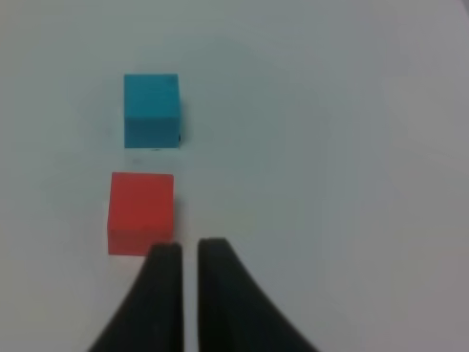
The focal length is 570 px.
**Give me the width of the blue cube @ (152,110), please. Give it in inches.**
It's about 1.6 inches across.

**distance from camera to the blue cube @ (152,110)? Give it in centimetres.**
41.2 centimetres from the camera.

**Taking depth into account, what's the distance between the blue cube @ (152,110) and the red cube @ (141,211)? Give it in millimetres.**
82 millimetres or so.

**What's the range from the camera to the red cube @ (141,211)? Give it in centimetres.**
It's roughly 36.2 centimetres from the lens.

